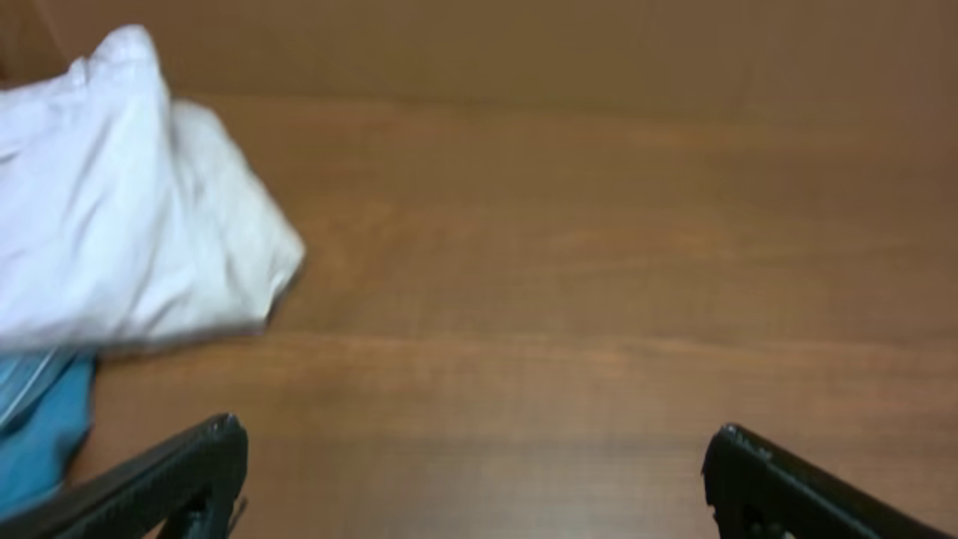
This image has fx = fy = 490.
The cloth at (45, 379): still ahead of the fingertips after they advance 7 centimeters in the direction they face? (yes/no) Yes.
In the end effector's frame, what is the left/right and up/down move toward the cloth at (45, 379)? You'd move 23.0 centimeters left and 9.1 centimeters down.
